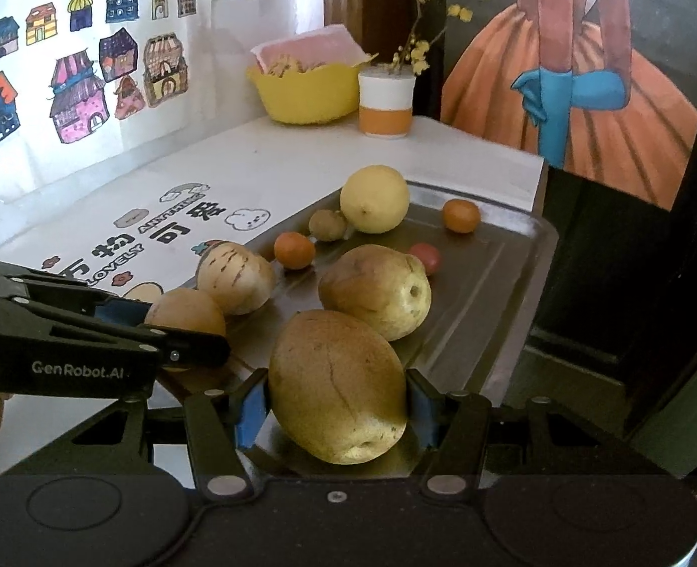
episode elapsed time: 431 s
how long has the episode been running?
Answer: 431 s
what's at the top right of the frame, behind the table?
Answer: painting of a figure in an orange skirt
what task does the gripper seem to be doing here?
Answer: picking up or placing fruit
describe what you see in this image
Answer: A black gripper holds a large brownish-yellow fruit over a dark metal tray of assorted fruit on a white table, with a second gripper at the left and a yellow basket and a cup behind.
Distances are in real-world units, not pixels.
Please determine how far apart pixel (x=300, y=88) and pixel (x=140, y=181) are.
Answer: 0.258m
I need the actual distance from the brown fruit @ (x=334, y=385) to the striped fruit @ (x=184, y=312), not the on-screen one.
Answer: 0.101m
